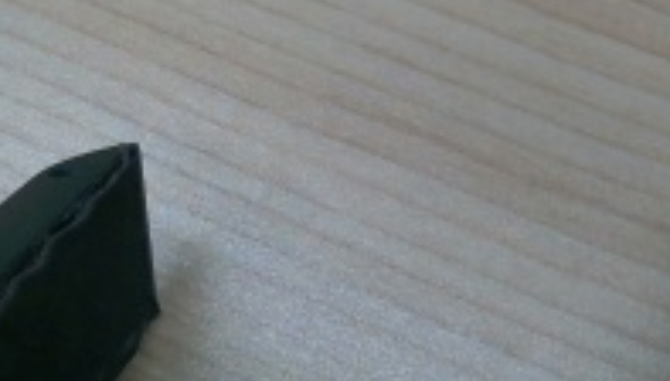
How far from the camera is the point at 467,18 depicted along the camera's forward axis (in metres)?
0.12

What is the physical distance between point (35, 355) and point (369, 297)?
0.151 feet

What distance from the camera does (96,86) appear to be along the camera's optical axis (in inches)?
4.66

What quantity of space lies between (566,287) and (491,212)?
0.01 metres

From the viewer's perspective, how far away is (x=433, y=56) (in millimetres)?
117

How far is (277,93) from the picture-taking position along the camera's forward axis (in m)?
0.12

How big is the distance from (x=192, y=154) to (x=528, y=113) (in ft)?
0.17

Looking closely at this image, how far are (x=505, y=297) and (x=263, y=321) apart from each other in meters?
0.03

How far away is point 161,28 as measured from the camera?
0.402ft

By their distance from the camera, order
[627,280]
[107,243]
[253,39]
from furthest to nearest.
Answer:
[253,39], [627,280], [107,243]

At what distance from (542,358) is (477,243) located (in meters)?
0.02

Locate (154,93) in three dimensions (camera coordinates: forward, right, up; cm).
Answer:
(11.7, -2.8, 1.5)

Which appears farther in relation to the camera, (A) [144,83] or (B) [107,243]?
(A) [144,83]

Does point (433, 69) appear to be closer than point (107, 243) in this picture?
No

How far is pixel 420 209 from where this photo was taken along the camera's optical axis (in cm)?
10.6

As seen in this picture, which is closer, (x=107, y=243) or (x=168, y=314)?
(x=107, y=243)

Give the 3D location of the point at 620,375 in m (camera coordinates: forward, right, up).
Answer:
(0.095, 0.037, -0.024)

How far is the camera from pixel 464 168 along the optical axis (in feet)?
0.36

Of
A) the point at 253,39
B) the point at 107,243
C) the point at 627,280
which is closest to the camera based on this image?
the point at 107,243

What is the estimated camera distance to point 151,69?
0.12 m

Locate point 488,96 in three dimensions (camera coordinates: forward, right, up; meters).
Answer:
(0.113, 0.024, 0.015)

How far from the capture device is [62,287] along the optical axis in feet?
0.23
